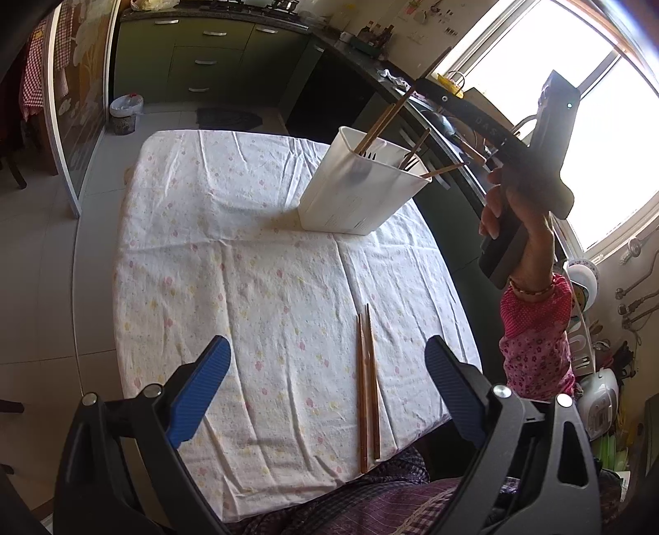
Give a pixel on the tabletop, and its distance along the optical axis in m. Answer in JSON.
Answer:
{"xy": [255, 263], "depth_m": 0.321}

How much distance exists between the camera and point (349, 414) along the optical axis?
0.281 metres

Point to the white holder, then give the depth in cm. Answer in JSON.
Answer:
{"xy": [358, 191], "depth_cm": 31.4}

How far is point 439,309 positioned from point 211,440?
0.424 metres

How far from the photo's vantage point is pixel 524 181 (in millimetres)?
141

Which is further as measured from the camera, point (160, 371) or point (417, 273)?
point (417, 273)

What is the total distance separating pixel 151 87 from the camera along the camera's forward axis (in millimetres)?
1026

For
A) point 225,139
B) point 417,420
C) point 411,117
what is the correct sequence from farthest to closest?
point 411,117 > point 225,139 > point 417,420

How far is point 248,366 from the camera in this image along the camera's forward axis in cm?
25.7

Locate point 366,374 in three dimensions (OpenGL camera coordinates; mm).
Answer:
(54, -140, -318)

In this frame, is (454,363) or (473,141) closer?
(454,363)

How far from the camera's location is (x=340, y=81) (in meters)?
1.050

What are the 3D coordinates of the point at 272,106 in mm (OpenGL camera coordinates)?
(-431, 1300, -1671)

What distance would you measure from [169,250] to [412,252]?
424 mm

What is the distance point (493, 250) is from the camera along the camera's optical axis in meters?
0.217

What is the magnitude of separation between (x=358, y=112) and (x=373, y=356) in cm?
109.5

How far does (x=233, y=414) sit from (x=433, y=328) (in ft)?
1.148

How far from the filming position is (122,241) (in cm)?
24.0

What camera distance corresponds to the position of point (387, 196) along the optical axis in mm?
336
